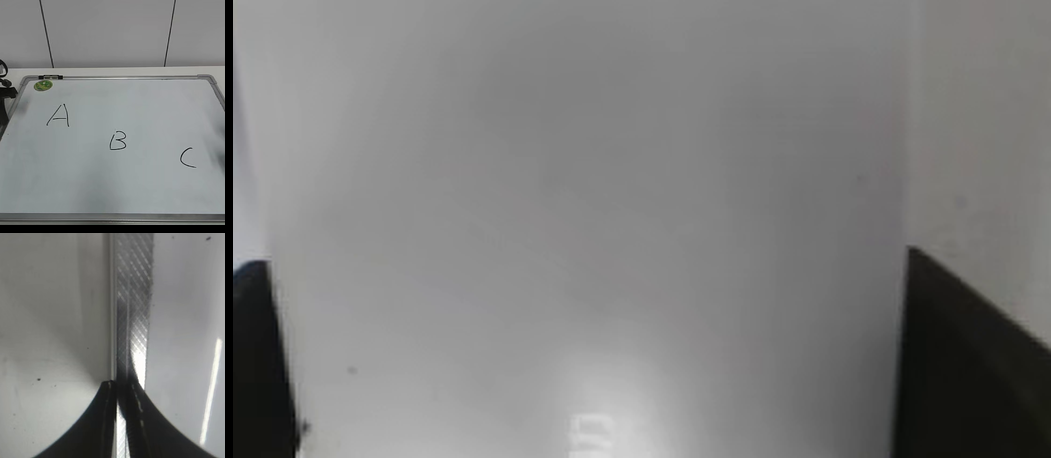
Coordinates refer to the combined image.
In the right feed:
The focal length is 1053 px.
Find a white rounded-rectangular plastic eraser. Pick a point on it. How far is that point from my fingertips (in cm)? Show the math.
Where the fingertips would meet: at (576, 324), depth ≈ 12.1 cm
White rounded-rectangular plastic eraser: at (571, 250), depth ≈ 10.0 cm
Ahead = object depth - fingertip depth = 10.0 - 12.1 = -2.1 cm
Right of the fingertips ≈ 0.0 cm
Down from the fingertips ≈ -1.1 cm
Total distance = √(ahead² + right² + down²) = √((-2.1)² + 0.0² + (-1.1)²) = 2.4 cm
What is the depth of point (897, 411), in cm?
10.7
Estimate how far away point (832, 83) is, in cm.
9.4
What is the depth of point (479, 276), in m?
0.10
